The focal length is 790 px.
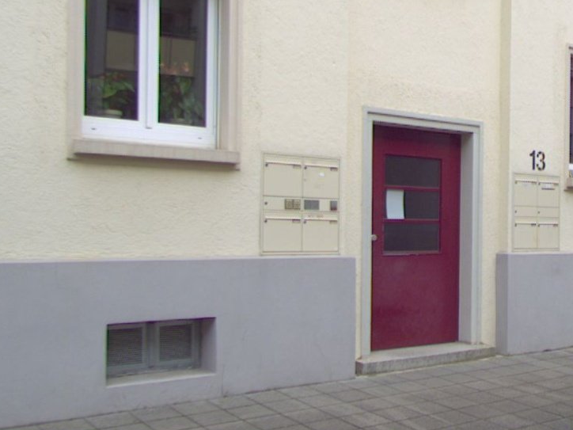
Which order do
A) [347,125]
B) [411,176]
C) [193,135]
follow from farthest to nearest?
1. [411,176]
2. [347,125]
3. [193,135]

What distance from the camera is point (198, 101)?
649cm

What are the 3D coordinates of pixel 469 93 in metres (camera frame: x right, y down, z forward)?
(1.87, -1.20, 7.88)

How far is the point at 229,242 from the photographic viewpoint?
20.9ft

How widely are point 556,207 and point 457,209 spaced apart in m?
1.27

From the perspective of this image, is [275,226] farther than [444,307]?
No

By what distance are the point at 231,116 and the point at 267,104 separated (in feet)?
1.13

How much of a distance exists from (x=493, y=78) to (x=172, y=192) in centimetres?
379

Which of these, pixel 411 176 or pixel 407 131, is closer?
pixel 407 131

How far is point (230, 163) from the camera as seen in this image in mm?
6354

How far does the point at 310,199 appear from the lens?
6746 mm

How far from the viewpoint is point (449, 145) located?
7.98 meters

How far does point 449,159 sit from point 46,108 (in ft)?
13.1

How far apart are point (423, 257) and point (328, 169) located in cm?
159

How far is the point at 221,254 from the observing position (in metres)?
6.27

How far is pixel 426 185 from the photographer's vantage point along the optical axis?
9016mm

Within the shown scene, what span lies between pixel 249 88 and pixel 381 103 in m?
1.43

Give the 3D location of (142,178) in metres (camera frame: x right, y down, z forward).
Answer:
(-1.02, -0.25, 6.04)

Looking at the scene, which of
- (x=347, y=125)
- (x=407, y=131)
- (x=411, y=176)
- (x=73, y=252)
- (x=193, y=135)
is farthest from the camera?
(x=411, y=176)

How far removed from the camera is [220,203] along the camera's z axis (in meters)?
6.34

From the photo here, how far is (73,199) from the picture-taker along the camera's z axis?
5.79m

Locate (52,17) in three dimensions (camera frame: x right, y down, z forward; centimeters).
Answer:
(-155, -129, 574)

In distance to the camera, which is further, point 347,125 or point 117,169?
point 347,125
